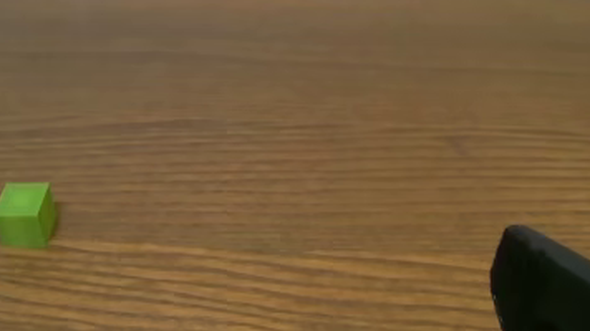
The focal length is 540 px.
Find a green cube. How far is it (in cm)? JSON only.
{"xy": [25, 212], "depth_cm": 30.8}
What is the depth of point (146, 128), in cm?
41.3
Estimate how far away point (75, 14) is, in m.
0.58
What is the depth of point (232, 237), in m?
0.32
